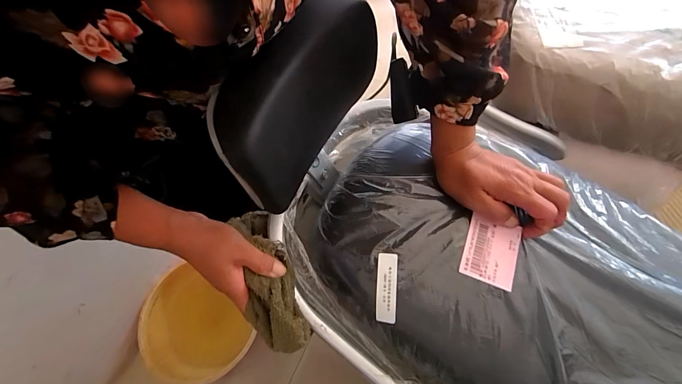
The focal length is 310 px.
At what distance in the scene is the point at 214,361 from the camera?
3.175 ft

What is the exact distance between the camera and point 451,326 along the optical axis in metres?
0.32

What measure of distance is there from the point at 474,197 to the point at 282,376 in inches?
47.07

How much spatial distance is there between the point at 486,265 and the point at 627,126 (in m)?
0.33

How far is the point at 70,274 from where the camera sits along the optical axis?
779 millimetres

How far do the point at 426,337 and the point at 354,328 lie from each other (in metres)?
0.09

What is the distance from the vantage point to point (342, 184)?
393mm

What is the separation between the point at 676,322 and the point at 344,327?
353 mm

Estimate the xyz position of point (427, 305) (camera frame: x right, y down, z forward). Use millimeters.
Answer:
(90, 118, 326)

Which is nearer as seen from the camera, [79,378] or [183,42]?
[183,42]

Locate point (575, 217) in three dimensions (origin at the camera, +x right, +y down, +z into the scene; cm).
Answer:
(28.2, 3.1, 37.5)

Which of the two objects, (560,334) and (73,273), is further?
(73,273)

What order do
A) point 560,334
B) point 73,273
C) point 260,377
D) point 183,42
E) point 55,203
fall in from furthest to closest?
1. point 260,377
2. point 73,273
3. point 560,334
4. point 55,203
5. point 183,42

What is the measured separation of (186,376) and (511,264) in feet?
3.22

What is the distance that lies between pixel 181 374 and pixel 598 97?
1.18 metres

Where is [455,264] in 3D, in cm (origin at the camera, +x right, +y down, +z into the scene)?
(12.3, 7.8, 33.6)

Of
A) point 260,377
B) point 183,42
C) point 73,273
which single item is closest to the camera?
point 183,42

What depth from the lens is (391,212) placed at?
358mm

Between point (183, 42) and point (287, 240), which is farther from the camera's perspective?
point (287, 240)

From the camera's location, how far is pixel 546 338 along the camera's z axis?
0.32m

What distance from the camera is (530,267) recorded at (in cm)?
33.7

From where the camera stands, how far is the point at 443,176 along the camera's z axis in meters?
0.36

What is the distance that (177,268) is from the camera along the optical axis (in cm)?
108.3
